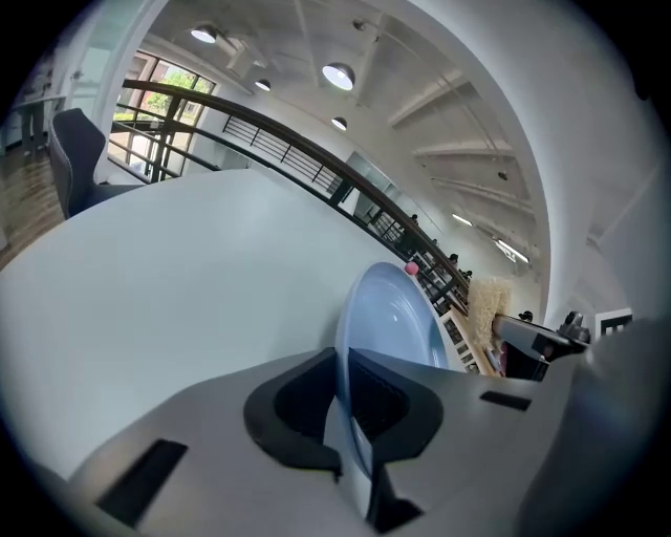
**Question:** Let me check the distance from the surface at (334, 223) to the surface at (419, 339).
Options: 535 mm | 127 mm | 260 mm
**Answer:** 535 mm

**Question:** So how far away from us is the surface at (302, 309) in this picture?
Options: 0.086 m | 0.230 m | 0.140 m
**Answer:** 0.230 m

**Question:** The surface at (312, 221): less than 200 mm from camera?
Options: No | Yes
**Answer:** No

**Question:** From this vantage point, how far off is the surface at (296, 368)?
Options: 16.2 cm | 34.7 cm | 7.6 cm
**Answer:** 7.6 cm

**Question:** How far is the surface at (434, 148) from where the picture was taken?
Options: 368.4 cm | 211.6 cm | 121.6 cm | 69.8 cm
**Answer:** 368.4 cm

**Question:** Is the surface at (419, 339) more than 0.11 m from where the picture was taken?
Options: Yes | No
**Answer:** Yes

